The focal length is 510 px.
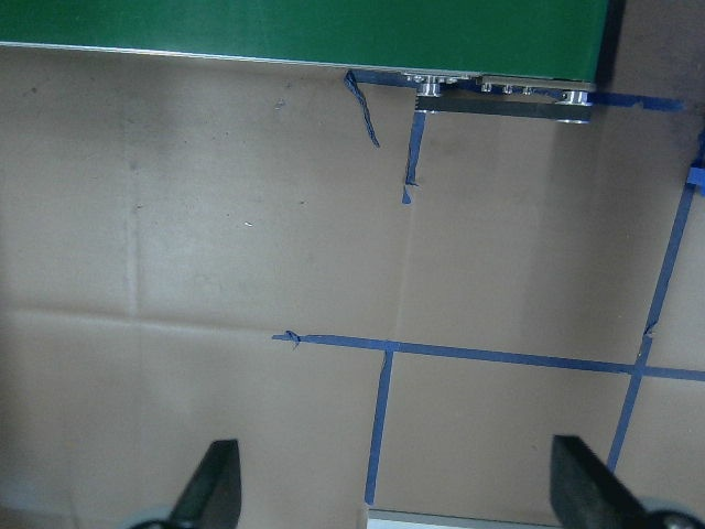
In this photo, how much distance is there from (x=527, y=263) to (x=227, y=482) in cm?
38.7

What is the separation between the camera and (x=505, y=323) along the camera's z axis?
0.48 metres

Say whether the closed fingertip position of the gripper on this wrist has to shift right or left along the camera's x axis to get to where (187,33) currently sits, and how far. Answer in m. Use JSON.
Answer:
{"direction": "left", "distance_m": 0.127}

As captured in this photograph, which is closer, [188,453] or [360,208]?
[360,208]

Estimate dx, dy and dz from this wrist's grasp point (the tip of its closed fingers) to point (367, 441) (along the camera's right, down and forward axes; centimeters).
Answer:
(0.1, 12.4, 36.5)

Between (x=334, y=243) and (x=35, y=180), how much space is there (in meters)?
0.28

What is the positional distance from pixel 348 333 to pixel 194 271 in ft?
0.51

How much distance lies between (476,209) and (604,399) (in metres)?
0.23

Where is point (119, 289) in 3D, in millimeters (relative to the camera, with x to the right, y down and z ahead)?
(-224, 24, 487)

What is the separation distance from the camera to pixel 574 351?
0.49 m

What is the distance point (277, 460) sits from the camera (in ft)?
1.76

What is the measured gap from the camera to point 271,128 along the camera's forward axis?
440mm

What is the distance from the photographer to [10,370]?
51.7 centimetres

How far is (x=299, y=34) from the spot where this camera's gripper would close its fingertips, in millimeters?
292

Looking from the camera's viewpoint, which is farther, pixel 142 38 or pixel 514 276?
pixel 514 276

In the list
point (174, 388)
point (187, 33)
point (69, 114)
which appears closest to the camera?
point (187, 33)

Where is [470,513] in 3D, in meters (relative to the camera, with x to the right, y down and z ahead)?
(0.124, 0.265, 0.545)

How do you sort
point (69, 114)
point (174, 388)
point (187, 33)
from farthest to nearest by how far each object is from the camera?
point (174, 388), point (69, 114), point (187, 33)

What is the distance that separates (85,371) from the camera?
0.51 m

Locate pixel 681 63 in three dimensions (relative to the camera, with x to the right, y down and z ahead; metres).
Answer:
(0.264, -0.163, 0.412)

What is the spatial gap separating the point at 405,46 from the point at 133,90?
23.8cm

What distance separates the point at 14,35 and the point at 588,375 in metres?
0.56

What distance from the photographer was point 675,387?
0.49 metres

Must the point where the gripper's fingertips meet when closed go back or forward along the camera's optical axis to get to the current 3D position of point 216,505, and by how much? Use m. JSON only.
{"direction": "back", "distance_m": 0.037}

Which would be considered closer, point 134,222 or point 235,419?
point 134,222

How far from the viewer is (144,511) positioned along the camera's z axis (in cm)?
56.1

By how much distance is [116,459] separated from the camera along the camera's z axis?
54.3 cm
